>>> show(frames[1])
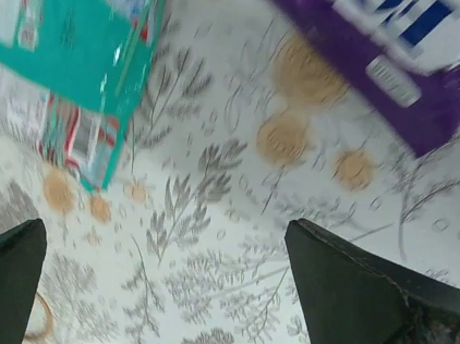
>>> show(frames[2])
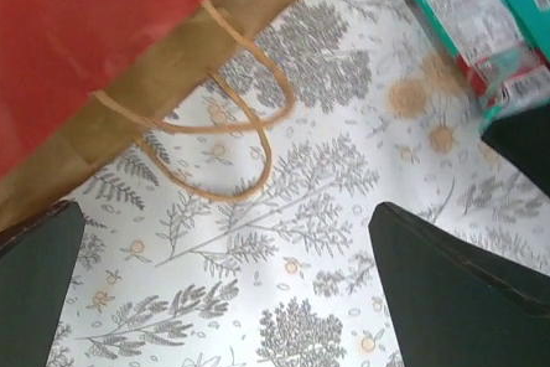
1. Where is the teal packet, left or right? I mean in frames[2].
right
